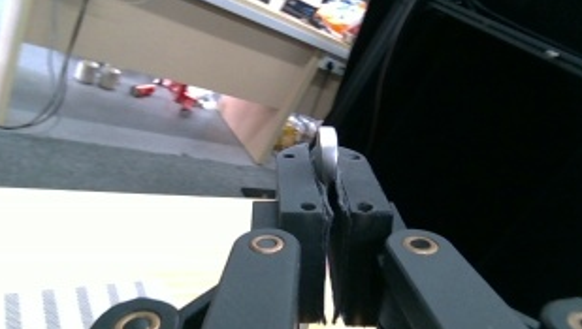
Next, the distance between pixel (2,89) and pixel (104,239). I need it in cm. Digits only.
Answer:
141.6
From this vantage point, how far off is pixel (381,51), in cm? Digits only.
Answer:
147.6
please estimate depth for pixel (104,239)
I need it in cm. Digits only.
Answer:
36.0
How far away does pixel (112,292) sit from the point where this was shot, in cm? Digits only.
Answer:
31.9
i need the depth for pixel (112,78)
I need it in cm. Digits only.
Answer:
210.6
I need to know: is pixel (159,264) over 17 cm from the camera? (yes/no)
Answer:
yes
